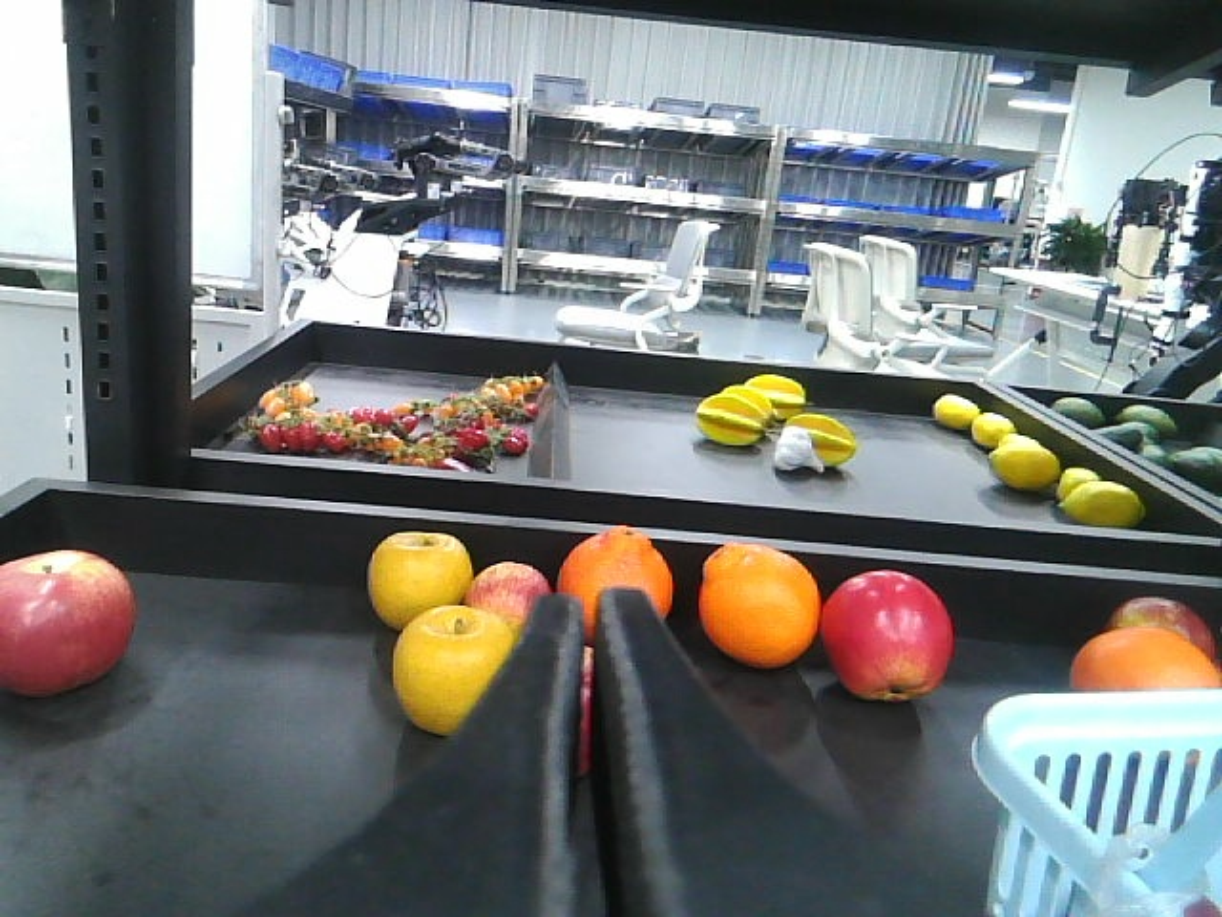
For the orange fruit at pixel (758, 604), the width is 3.4 in.
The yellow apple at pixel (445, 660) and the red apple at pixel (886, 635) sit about 12.0 in from each other.
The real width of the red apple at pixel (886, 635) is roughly 3.5 in.
